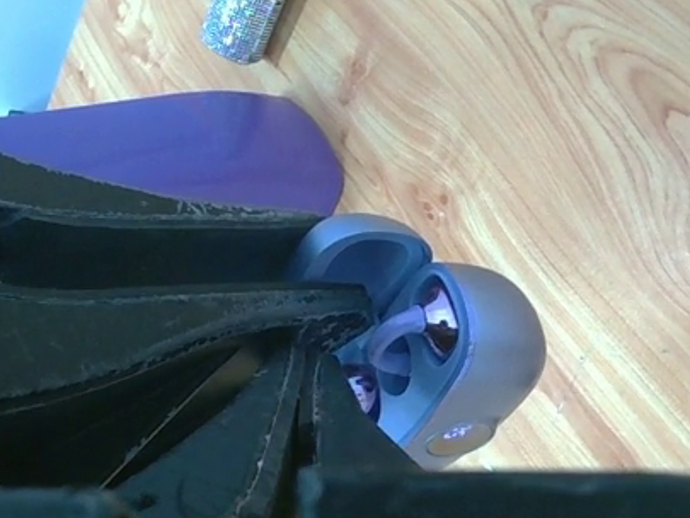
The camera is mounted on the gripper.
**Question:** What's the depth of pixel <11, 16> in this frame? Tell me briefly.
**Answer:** The depth is 67.0 centimeters.

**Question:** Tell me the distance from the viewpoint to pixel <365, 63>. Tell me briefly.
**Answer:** 38.9 centimeters, roughly.

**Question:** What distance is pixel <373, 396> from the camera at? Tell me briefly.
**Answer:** That's 15.4 centimeters.

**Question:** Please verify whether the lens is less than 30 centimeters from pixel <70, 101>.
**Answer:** No.

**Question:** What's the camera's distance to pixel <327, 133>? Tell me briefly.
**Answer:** Depth: 41.0 centimeters.

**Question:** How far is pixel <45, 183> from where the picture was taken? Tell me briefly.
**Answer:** Close to 12.3 centimeters.

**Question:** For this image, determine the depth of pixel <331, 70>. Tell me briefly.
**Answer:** Close to 40.8 centimeters.

